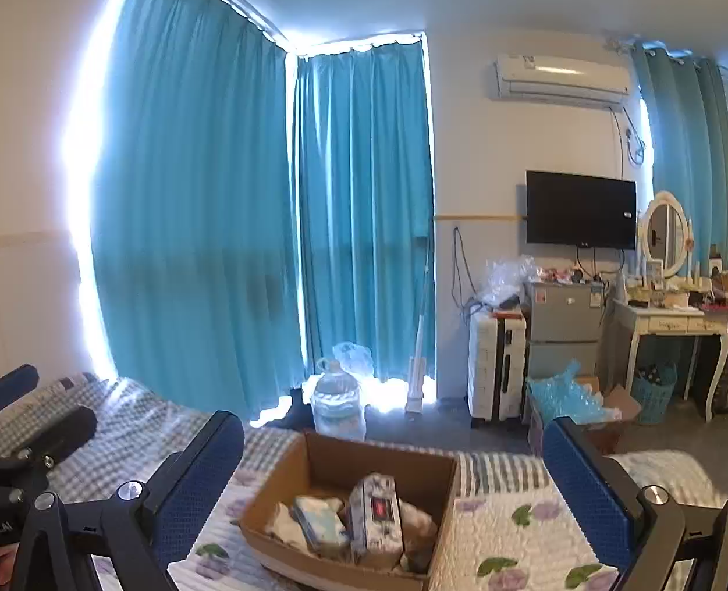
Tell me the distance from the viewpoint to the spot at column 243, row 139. Looks like 1.77 m.
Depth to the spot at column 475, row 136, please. That's 1.97 m.
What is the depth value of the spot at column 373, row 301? It's about 2.34 m away.
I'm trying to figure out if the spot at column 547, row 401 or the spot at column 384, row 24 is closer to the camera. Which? Going with the spot at column 547, row 401.
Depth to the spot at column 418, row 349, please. Approximately 2.19 m.
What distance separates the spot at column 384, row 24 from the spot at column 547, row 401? I get 2.41 m.
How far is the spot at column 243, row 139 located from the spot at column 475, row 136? roughly 1.35 m
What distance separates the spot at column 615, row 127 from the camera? The spot at column 615, row 127 sits about 1.67 m away.
